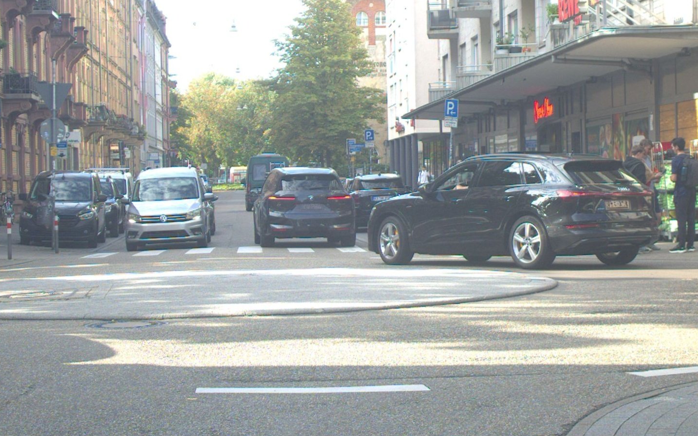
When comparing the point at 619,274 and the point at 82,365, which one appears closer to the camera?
the point at 82,365

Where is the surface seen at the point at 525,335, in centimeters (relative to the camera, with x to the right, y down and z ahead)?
(149, 99, 1404)

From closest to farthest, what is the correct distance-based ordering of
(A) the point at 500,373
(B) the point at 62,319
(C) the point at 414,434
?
(C) the point at 414,434
(A) the point at 500,373
(B) the point at 62,319

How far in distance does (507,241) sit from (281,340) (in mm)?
9958

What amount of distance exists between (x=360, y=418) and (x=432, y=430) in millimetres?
597

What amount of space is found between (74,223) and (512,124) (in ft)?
64.9

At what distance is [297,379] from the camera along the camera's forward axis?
461 inches

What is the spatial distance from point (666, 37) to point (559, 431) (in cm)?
1957

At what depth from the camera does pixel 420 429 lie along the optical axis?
9.44 metres

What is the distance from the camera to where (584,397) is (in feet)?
35.2

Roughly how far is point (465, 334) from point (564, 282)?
5.35 m

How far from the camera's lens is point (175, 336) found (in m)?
14.4

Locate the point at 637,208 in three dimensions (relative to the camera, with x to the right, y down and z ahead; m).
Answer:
(3.86, -0.13, 22.32)

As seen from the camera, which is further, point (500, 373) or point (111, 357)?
point (111, 357)

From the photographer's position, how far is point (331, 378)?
11690 mm

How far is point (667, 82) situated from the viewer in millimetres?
32266

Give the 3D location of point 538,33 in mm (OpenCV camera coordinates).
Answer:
(4877, -4728, 42945)

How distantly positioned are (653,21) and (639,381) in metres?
19.7

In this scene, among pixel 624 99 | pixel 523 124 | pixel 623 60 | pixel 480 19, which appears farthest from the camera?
pixel 480 19

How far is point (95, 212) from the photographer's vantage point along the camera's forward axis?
126ft

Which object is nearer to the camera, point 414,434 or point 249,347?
point 414,434

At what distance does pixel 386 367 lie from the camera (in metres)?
12.3

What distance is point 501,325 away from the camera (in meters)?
14.8
